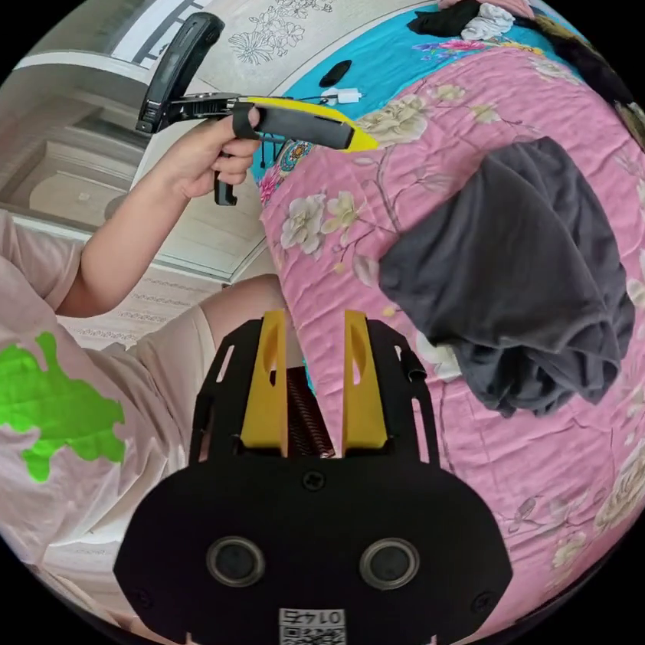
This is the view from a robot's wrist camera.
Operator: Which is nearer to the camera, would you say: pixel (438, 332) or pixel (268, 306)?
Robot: Pixel (438, 332).
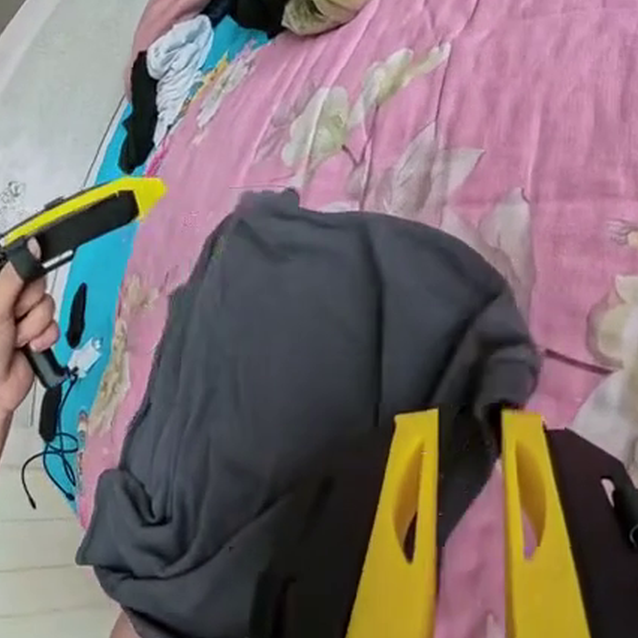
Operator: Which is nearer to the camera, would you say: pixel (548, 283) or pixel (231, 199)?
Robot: Pixel (548, 283).
